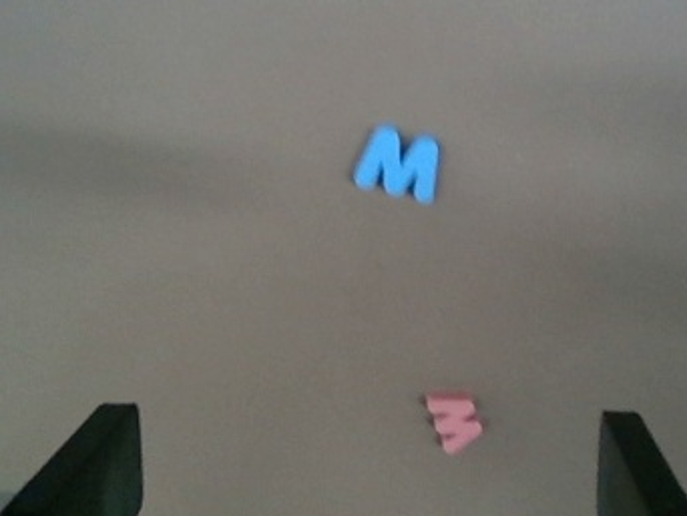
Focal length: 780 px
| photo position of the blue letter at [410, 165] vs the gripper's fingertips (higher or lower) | higher |
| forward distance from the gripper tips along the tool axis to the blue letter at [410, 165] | 21.3 centimeters |
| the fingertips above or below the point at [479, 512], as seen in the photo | above |
